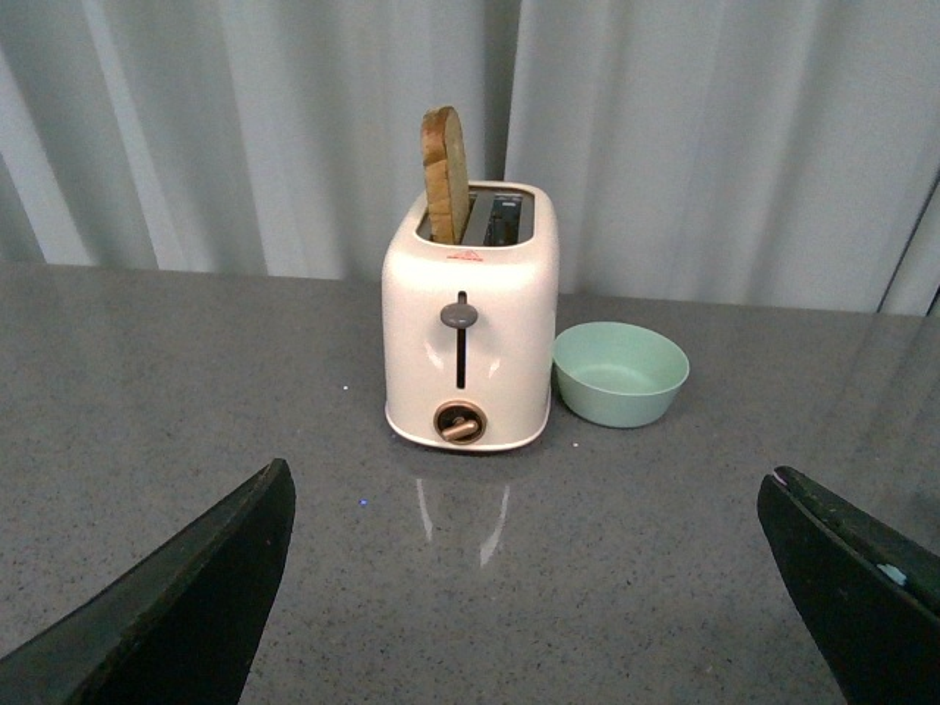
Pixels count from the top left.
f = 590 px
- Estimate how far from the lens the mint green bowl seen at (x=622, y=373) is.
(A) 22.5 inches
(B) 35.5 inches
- A
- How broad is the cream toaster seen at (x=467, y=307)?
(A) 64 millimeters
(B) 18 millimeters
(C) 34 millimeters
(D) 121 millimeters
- D
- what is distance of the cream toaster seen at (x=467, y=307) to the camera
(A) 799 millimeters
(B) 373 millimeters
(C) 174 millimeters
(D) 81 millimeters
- B
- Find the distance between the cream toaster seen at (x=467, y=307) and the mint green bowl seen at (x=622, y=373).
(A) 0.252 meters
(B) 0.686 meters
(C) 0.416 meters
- A
